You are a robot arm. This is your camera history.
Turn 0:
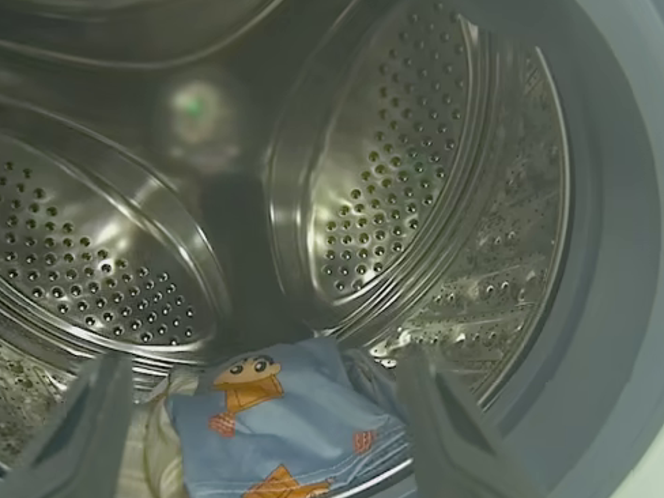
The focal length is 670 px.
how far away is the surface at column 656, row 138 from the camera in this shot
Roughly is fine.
0.21 meters.

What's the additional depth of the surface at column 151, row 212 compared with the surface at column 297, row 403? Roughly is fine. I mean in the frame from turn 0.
0.10 meters.

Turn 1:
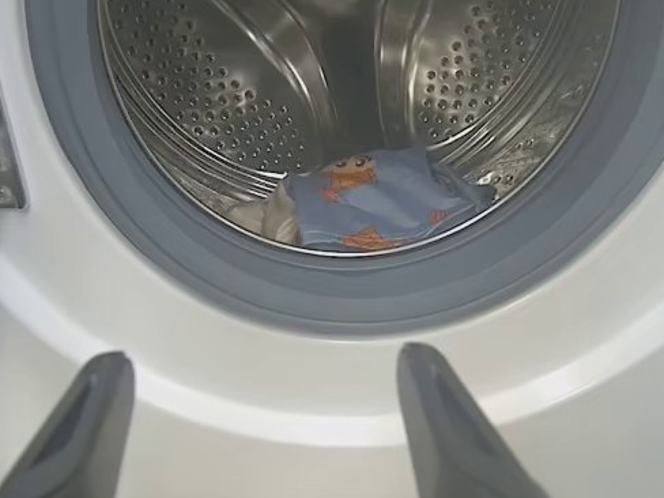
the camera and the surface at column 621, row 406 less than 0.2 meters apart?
No.

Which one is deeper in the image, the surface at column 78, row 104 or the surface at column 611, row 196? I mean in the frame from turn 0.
The surface at column 78, row 104.

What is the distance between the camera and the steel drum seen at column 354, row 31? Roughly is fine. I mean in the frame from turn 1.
0.64 meters.

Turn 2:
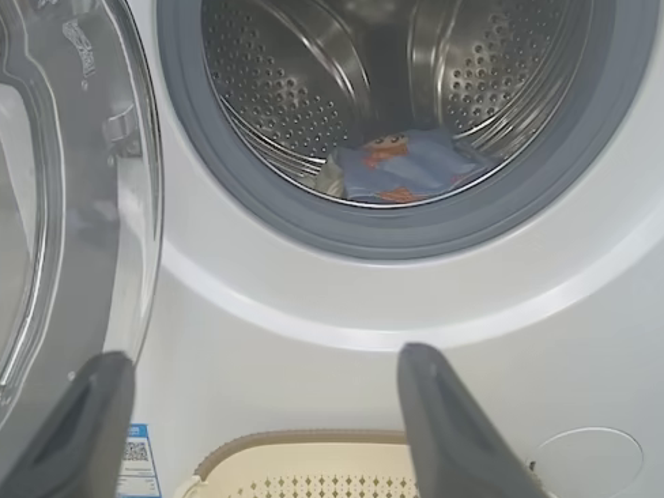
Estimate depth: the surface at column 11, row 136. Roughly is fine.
0.32 meters.

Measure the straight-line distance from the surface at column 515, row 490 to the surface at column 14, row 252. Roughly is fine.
0.32 meters.

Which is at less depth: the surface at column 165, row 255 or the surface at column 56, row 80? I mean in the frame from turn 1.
The surface at column 56, row 80.

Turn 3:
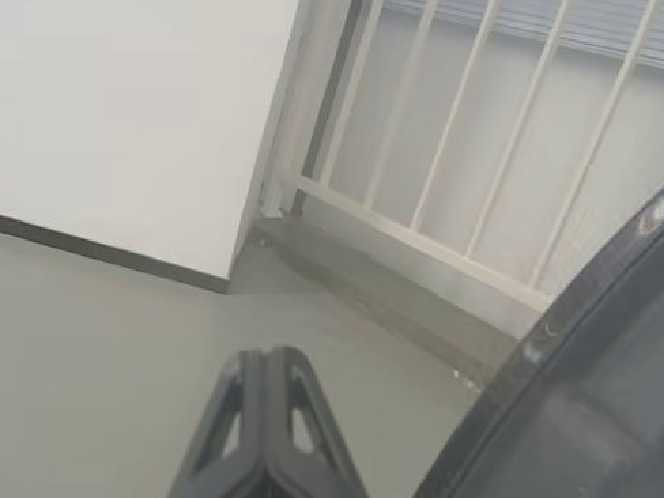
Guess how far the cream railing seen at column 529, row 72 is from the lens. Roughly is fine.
1.41 meters.

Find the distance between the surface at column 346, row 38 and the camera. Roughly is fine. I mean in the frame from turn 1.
0.65 meters.

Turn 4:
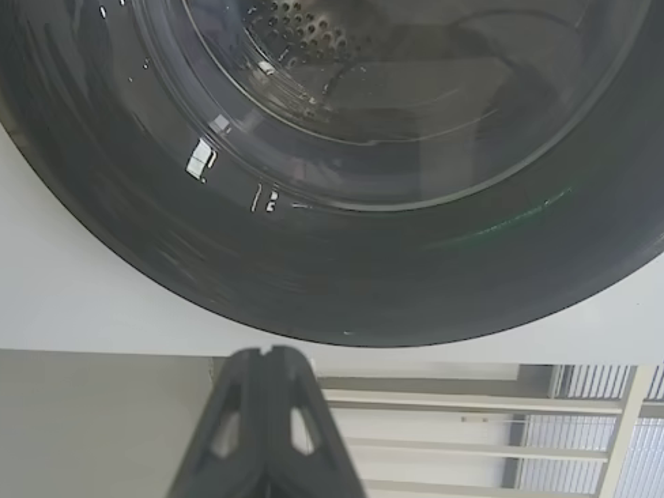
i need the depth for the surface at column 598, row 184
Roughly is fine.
0.41 meters.

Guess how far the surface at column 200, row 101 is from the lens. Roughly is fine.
0.44 meters.

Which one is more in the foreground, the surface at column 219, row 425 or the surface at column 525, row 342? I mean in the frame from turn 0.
The surface at column 525, row 342.

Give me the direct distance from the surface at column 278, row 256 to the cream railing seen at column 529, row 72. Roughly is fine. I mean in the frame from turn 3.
0.79 meters.

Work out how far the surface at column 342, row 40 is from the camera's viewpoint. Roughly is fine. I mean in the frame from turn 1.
0.65 meters.

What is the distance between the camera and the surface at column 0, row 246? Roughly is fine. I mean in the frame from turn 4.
0.50 meters.

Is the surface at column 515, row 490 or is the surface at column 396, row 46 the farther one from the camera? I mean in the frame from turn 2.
The surface at column 396, row 46.

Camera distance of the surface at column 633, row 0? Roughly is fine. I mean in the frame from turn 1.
0.33 meters.

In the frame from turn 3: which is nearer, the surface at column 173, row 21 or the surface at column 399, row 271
The surface at column 173, row 21.

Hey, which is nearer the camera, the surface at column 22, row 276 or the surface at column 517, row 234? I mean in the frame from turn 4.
The surface at column 517, row 234.

